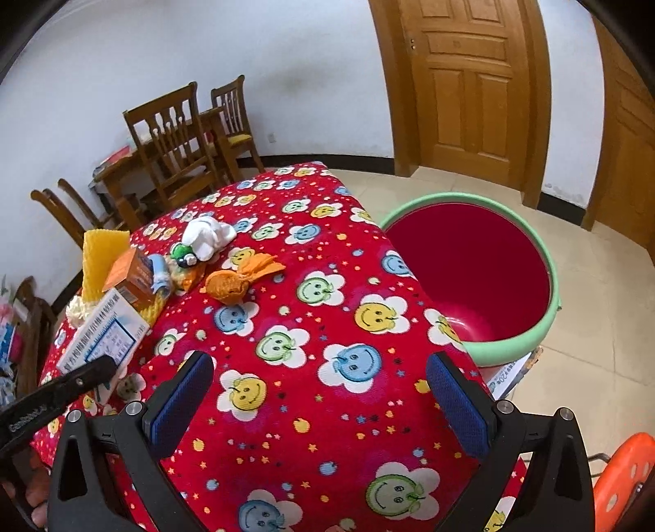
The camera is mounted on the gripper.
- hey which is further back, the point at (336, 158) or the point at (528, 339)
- It would be the point at (336, 158).
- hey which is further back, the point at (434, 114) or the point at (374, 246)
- It would be the point at (434, 114).
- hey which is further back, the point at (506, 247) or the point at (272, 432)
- It would be the point at (506, 247).
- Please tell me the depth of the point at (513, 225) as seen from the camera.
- Around 26.3 cm.
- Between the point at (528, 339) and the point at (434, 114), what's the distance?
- About 171.6 cm apart.
